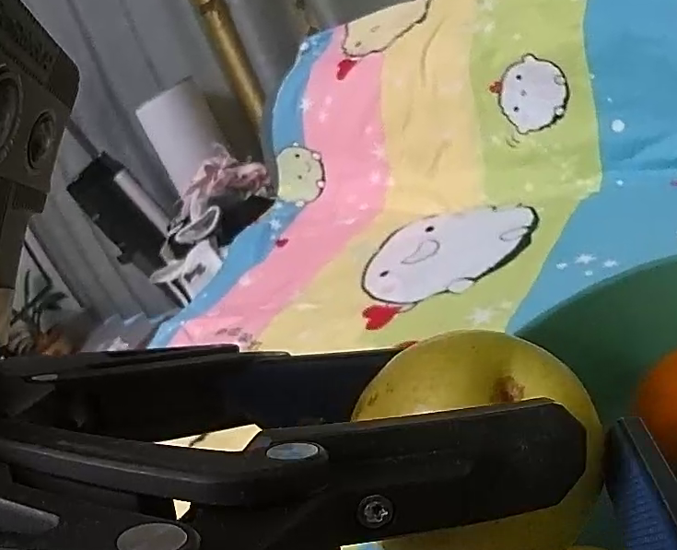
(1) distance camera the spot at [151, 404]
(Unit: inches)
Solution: 5.3 inches
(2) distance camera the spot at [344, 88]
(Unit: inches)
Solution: 25.9 inches
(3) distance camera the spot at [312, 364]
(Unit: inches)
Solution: 5.6 inches
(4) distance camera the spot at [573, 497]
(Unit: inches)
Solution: 3.6 inches
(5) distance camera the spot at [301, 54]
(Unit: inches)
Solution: 29.6 inches
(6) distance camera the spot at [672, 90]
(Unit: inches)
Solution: 15.8 inches
